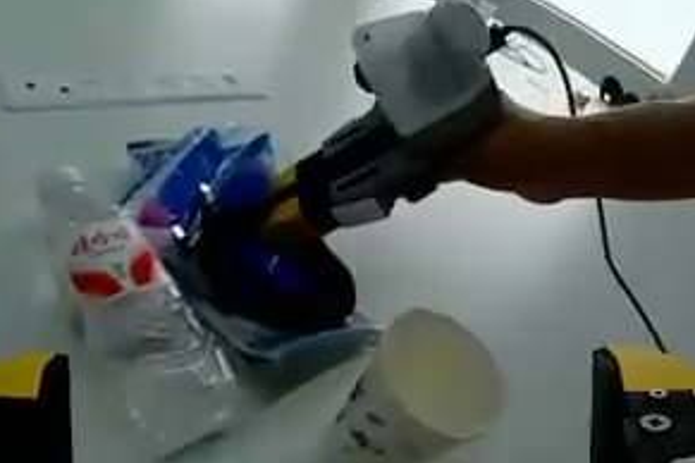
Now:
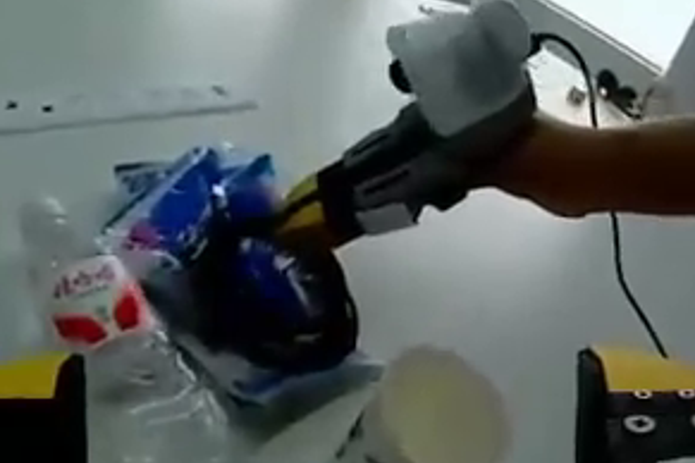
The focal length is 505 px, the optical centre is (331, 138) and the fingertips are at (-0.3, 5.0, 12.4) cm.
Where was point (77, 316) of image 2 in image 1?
[94, 272]
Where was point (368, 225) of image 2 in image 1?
[344, 219]
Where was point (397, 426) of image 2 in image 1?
[398, 384]
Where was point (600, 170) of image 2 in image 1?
[573, 157]
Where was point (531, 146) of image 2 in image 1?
[498, 137]
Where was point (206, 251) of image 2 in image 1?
[202, 236]
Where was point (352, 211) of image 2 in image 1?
[328, 205]
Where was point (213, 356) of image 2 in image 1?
[222, 317]
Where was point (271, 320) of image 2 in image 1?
[268, 292]
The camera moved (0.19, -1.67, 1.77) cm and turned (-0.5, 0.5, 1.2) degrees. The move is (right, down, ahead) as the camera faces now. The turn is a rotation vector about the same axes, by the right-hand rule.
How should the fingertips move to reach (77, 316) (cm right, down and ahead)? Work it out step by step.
Match in image 1: (94, 272)
Lens distortion: too large to triangulate
Estimated depth ≈ 19.9 cm
Right of the camera ≈ -11.6 cm
Down from the camera ≈ 8.1 cm
From the fingertips = (right, down, depth) - fingertips = (-11.6, 8.1, 19.9) - (-0.3, 5.0, 12.4) = (-11.3, 3.1, 7.5) cm
Between the fingers? no
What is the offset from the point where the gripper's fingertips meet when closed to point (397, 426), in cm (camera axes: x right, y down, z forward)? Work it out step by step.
Match in image 1: (398, 384)
Lens distortion: too large to triangulate
Estimated depth ≈ 18.2 cm
Right of the camera ≈ 2.7 cm
Down from the camera ≈ 11.8 cm
From the fingertips = (right, down, depth) - fingertips = (2.7, 11.8, 18.2) - (-0.3, 5.0, 12.4) = (3.0, 6.8, 5.8) cm
Between the fingers? no
